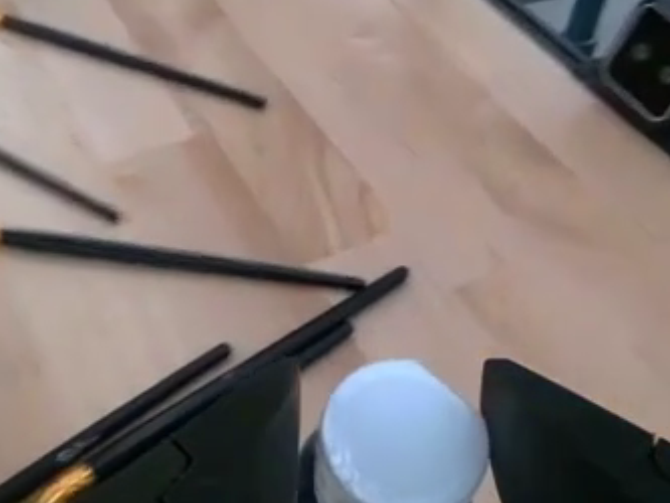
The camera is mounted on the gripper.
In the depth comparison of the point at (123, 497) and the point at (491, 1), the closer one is the point at (123, 497).
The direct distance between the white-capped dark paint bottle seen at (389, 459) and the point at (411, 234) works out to 168 mm.
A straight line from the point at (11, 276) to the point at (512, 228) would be 192 mm long.
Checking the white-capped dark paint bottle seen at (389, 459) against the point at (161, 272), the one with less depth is the white-capped dark paint bottle seen at (389, 459).
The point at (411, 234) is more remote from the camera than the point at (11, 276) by 38 mm.
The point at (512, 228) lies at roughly 271 mm from the camera.
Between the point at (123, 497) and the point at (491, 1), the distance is 384 mm.
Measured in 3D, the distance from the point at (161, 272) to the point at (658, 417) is 182 mm.
